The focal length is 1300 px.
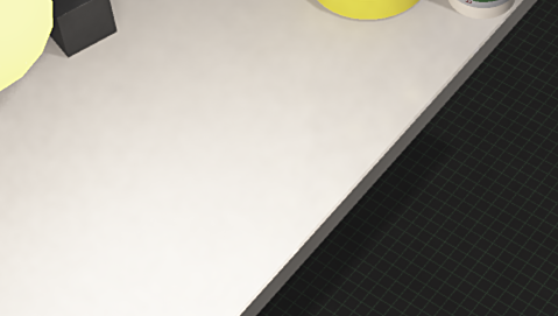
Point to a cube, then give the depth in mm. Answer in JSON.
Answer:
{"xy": [78, 8], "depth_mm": 1242}

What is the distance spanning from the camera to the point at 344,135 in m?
1.196

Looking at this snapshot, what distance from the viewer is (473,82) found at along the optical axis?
7.633ft

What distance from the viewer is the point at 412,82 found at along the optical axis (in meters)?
1.230

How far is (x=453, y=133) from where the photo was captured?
225.9cm
